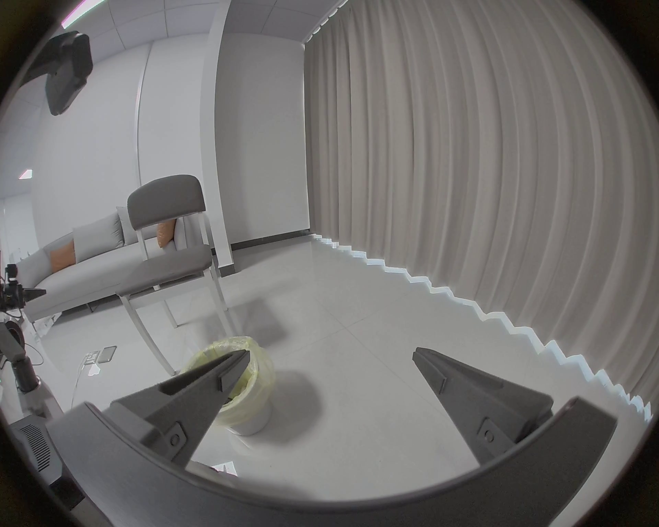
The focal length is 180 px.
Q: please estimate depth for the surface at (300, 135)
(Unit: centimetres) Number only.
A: 200.7
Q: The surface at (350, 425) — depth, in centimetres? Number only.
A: 43.7
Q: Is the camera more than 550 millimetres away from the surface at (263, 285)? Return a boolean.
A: true
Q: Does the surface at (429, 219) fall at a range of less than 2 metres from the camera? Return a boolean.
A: true
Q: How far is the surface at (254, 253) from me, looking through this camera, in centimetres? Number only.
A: 192.8
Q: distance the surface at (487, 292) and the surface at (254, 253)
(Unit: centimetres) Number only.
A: 208.7
